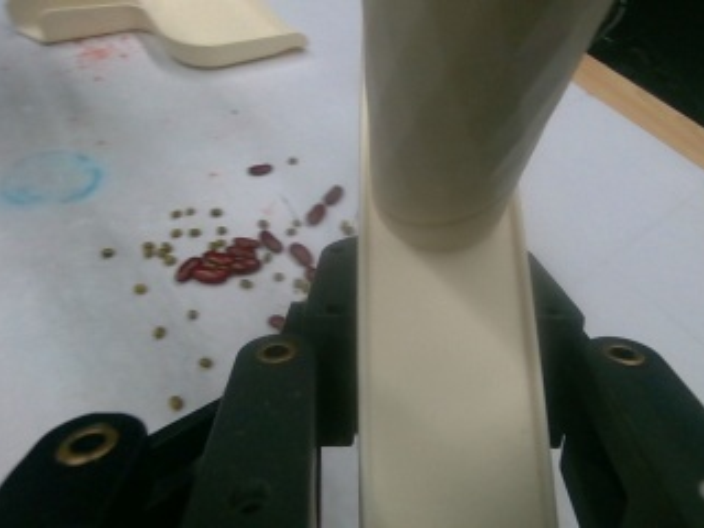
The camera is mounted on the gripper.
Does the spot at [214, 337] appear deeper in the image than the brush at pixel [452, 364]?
yes
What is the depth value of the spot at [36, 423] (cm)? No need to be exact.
roughly 20 cm
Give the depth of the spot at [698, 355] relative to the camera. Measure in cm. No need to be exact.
roughly 24 cm
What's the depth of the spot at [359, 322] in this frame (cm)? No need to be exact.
roughly 8 cm
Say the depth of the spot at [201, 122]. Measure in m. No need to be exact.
roughly 0.32 m
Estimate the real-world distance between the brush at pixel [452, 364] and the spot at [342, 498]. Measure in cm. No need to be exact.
roughly 14 cm
